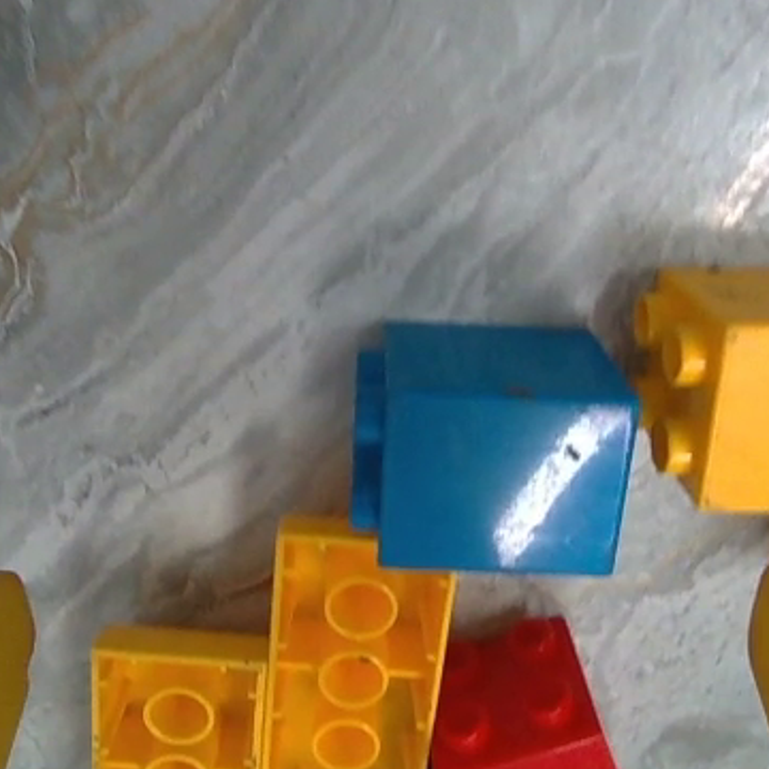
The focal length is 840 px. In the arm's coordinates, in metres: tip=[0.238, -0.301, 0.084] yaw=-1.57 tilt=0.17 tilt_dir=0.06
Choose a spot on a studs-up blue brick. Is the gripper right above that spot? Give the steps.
Studs-up blue brick: at (496, 430)
Spot straight below the gripper: (389, 465)
Offset right in the picture ≈ 0.016 m
Offset up in the picture ≈ 0.006 m
Picture right, in the arm's axes = (cos(yaw), sin(yaw)) = (cos(-1.57), sin(-1.57)) = (0.001, -1.000)
Picture up, in the arm's axes = (-sin(yaw), cos(yaw)) = (1.000, 0.001)
Move = offset right × picture right + offset up × picture up = 0.016 × (0.001, -1.000) + 0.006 × (1.000, 0.001) = (0.006, -0.016) m
Goal = tip + move = (0.238, -0.301) + (0.006, -0.016) = (0.244, -0.317) m
Distance to move = √(0.006² + (-0.016)²) = 0.017 m
Lined up (within 0.02 m)? 0.017 < 0.02, so yes
